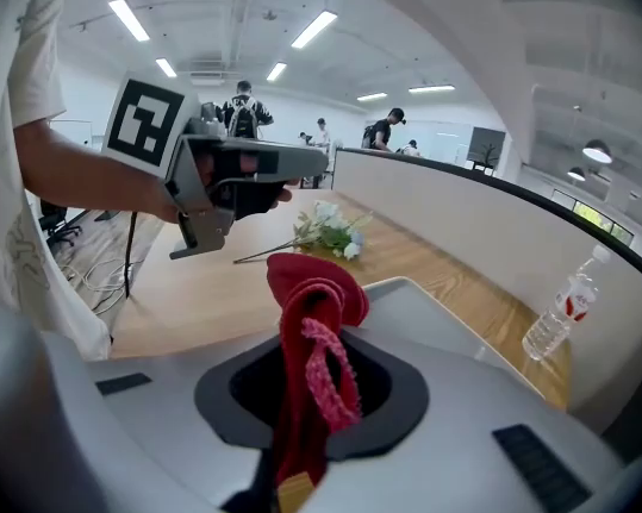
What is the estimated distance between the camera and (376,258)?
45.8 centimetres

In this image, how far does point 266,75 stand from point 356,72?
2.507 metres

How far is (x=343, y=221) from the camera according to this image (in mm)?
435

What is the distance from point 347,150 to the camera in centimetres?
85.4

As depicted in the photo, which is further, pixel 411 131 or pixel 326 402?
pixel 411 131

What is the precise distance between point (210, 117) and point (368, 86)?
6.585 metres

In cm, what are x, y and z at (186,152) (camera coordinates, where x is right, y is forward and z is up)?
(-9.5, 9.6, 7.1)

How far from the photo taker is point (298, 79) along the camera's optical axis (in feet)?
12.140

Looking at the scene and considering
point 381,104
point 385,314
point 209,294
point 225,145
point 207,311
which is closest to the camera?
point 225,145

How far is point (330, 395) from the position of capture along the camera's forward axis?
70mm

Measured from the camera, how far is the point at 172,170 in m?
0.097

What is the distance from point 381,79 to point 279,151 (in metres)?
6.055

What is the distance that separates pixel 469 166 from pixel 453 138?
861 mm

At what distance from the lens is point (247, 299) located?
30.0 cm

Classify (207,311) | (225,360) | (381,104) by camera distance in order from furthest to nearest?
1. (381,104)
2. (207,311)
3. (225,360)

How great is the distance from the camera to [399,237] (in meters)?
0.581

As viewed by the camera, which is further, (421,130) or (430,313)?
(421,130)

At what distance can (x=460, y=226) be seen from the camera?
0.470 m

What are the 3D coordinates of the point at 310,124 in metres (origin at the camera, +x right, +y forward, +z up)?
(-0.314, 4.521, 3.922)

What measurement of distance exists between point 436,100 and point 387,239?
5.660m

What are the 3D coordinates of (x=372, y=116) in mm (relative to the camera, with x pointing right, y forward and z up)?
(1789, 4967, 4769)

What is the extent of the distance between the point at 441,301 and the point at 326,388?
1.218ft
